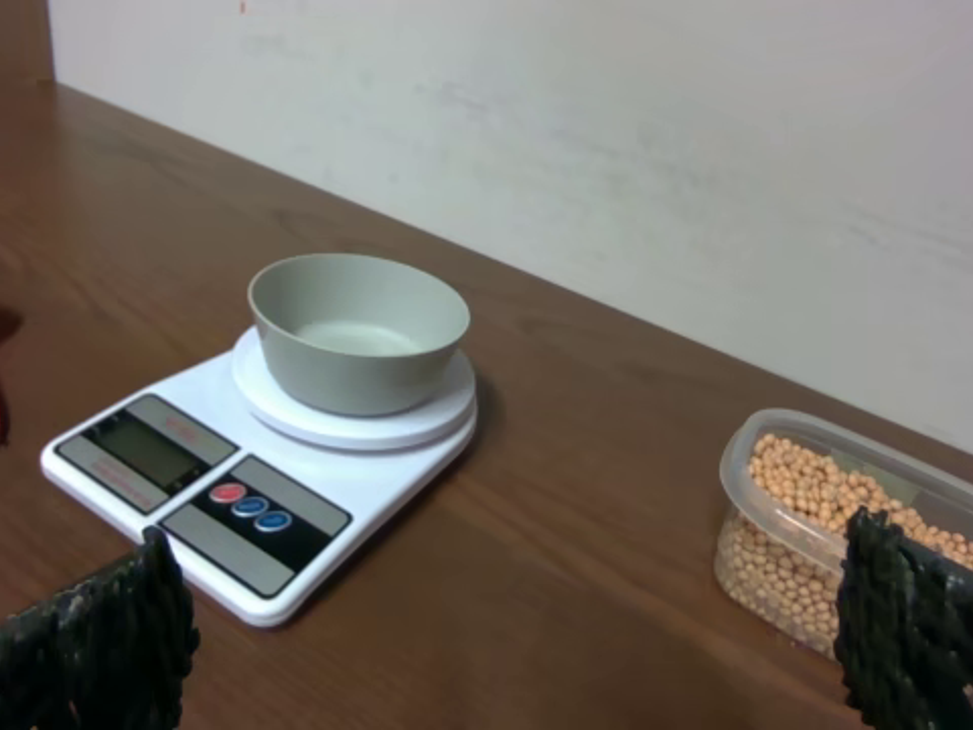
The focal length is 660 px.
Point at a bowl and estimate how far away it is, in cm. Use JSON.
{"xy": [359, 321], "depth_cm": 41.5}
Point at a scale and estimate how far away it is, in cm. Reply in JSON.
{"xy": [270, 479], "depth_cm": 32.1}
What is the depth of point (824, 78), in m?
0.515
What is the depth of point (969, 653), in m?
0.067
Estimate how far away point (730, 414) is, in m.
0.508
